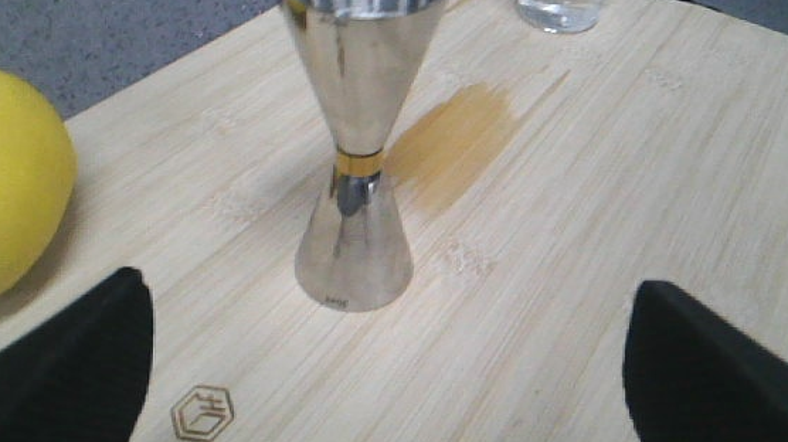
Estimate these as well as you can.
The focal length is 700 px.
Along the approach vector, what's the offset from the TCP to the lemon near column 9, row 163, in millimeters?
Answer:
About 90 mm along the axis.
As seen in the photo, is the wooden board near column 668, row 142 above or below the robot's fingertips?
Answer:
In the photo, the wooden board near column 668, row 142 is above the robot's fingertips.
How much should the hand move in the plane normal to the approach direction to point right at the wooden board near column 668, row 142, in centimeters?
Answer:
Move 12.2 cm right and 4.3 cm down.
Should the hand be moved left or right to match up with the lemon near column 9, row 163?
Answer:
Pretty sure it's left.
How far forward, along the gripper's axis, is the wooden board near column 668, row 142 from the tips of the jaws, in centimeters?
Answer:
18.7 cm ahead.
